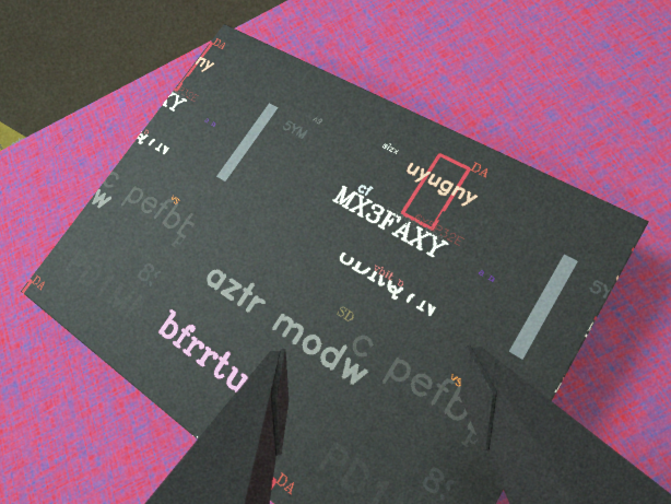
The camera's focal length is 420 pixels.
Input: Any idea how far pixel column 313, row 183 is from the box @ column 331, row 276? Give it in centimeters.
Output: about 4.0 cm
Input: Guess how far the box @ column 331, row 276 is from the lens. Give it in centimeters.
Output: about 16.2 cm
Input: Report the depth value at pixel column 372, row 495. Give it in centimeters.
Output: about 14.0 cm
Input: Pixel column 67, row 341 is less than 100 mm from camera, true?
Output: nope
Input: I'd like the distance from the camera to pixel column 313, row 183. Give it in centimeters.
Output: about 17.4 cm
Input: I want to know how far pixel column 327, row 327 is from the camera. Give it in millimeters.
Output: about 158 mm
